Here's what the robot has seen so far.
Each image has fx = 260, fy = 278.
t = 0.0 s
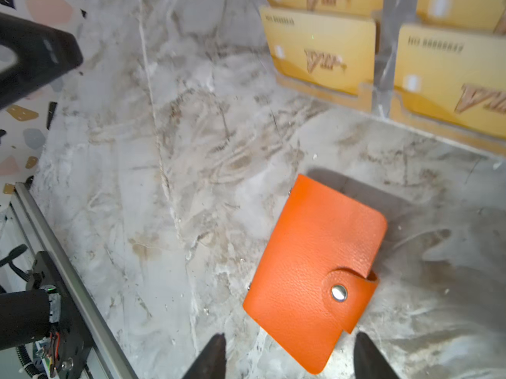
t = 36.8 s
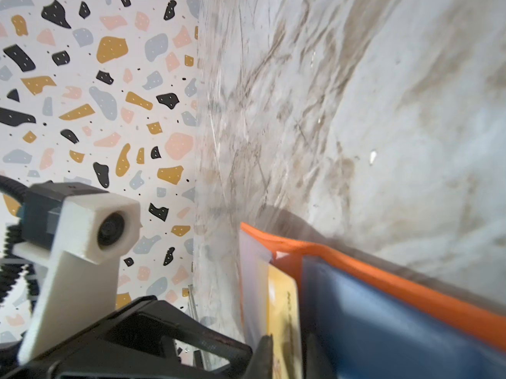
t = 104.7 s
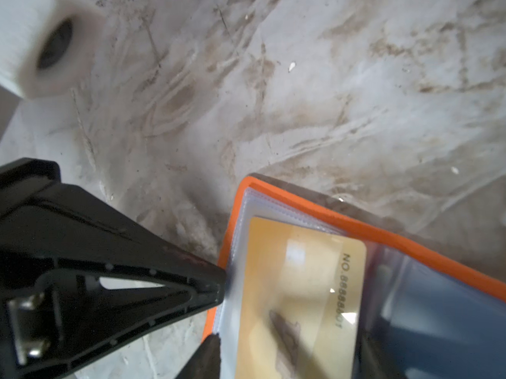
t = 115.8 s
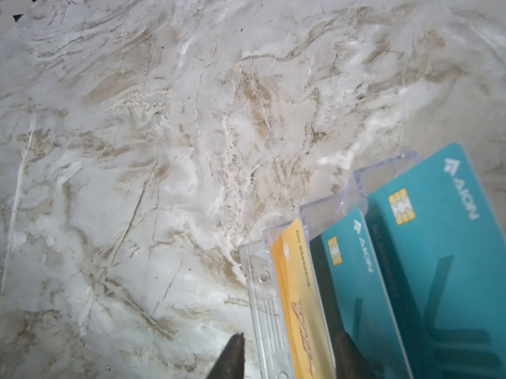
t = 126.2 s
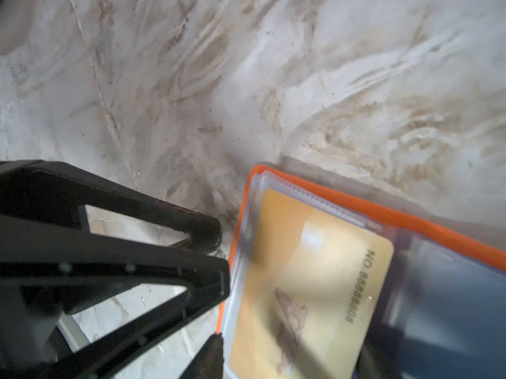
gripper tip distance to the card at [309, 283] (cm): 2
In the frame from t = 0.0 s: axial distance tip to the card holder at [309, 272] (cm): 7
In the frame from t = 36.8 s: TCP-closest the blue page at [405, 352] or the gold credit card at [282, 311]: gold credit card
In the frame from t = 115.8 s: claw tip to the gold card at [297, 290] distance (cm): 4
